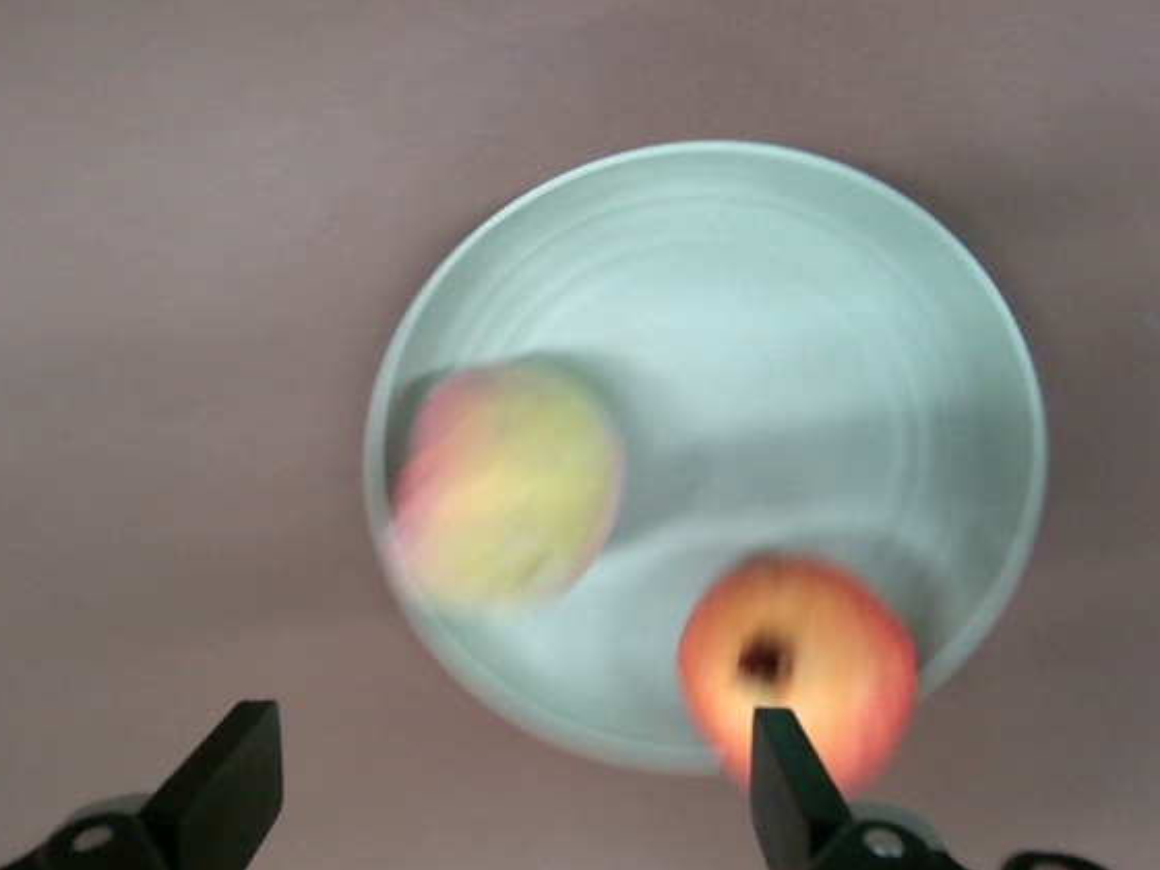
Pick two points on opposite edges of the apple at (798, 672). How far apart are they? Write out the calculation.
Real span ≈ 7.6 cm
Endpoints: (676, 665), (917, 680)
Span in pixels = √((917 - 676)² + (680 - 665)²) = 241 px
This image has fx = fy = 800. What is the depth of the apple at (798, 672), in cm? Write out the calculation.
Depth = focal length × real span / span in pixels = 800 × 7.6 / 241 = 25.2 cm
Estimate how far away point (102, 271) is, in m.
0.29
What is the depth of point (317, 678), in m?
0.34
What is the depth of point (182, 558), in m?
0.33
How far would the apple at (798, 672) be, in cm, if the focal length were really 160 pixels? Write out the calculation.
Depth = focal length × real span / span in pixels = 160 × 7.6 / 241 = 5.0 cm
